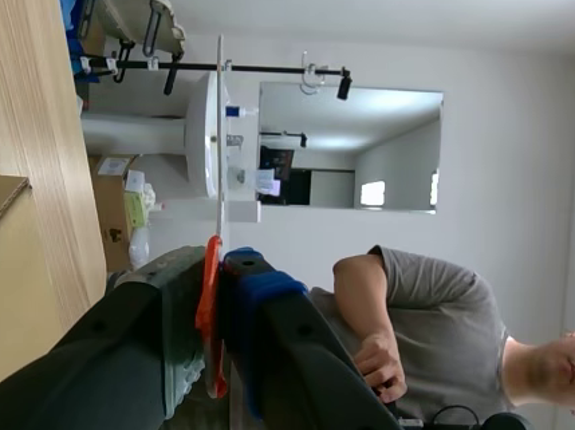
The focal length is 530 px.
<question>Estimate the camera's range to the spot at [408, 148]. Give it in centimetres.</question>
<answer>Around 261 centimetres.</answer>
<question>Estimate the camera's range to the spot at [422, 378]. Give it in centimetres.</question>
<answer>Around 101 centimetres.</answer>
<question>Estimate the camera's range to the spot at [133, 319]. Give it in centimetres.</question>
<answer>Around 9 centimetres.</answer>
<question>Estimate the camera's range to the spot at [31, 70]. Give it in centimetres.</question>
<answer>Around 41 centimetres.</answer>
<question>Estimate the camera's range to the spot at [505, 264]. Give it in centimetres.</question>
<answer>Around 252 centimetres.</answer>
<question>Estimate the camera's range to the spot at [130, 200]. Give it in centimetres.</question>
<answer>Around 203 centimetres.</answer>
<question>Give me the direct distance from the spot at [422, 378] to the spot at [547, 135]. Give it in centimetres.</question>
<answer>Around 191 centimetres.</answer>
